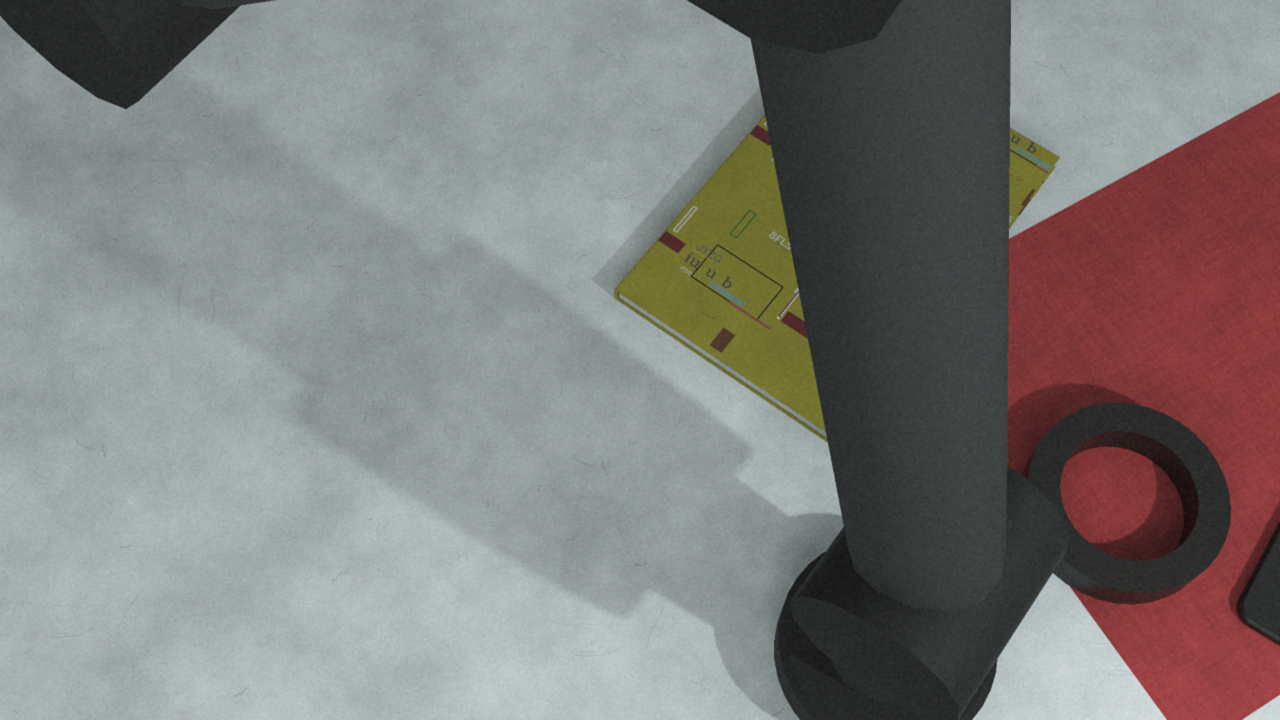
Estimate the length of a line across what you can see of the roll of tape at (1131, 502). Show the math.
True size ≈ 11.3 cm
Edge pixels: (1101, 404), (1161, 598)
Size in pixels = √((1161 − 1101)² + (598 − 404)²) = 203 px
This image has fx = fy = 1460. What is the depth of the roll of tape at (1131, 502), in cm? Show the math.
Distance from the camera = focal length × true size / size in pixels = 1460 × 11.3 / 203 = 81.3 cm
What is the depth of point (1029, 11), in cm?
98.1
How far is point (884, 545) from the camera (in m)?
0.573
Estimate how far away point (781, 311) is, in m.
0.871
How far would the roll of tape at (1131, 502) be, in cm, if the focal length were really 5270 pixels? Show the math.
Distance from the camera = focal length × true size / size in pixels = 5270 × 11.3 / 203 = 293.4 cm
